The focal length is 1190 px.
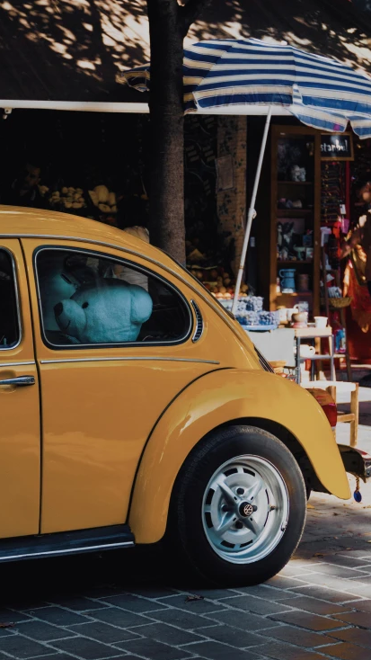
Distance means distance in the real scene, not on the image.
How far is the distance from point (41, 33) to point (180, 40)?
327 centimetres

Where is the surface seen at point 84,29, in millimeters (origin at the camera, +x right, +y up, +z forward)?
(-1016, 3035, 11948)

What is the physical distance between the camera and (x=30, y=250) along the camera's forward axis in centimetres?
544

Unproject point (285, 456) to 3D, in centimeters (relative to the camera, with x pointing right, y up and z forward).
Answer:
(49, -62, 583)

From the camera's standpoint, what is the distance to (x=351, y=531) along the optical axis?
23.3ft

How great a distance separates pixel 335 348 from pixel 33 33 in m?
5.30

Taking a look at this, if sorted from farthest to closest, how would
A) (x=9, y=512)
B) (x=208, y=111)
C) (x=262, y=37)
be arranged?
(x=262, y=37), (x=208, y=111), (x=9, y=512)

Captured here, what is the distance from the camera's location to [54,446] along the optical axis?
207 inches

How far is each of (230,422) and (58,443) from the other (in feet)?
3.06

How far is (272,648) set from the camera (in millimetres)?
4852

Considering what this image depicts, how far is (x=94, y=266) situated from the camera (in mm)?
5640

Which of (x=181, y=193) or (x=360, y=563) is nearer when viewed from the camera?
(x=360, y=563)

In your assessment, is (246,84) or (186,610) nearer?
(186,610)

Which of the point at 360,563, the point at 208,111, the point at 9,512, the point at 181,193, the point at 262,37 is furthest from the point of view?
the point at 262,37

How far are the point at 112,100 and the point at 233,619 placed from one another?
22.8 feet

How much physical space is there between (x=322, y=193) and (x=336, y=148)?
22.2 inches

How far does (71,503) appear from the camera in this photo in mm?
5340

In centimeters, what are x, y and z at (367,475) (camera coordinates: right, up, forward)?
(100, -79, 648)

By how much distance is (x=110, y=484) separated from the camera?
17.8 feet

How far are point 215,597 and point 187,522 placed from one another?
0.39 meters

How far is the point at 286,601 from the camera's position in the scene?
5.56 metres

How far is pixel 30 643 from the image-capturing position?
16.1 ft

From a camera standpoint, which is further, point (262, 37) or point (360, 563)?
point (262, 37)
